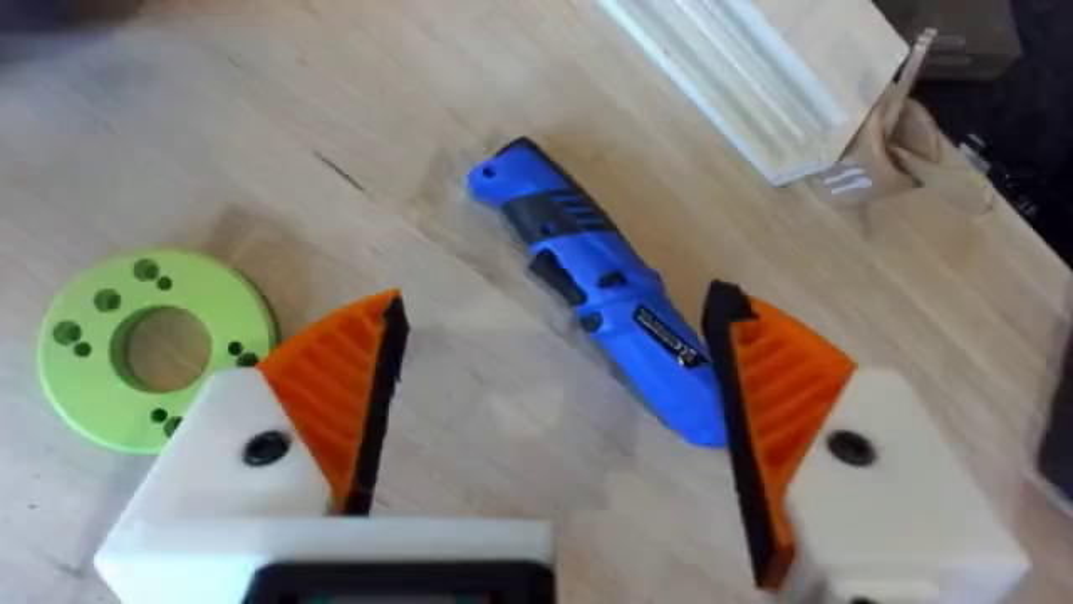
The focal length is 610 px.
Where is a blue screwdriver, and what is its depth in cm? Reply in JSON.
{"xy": [606, 311], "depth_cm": 33.3}
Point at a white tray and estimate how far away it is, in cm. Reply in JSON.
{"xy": [756, 67], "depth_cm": 39.8}
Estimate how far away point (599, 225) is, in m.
0.342
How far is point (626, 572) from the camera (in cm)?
36.0
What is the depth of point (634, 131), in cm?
40.5
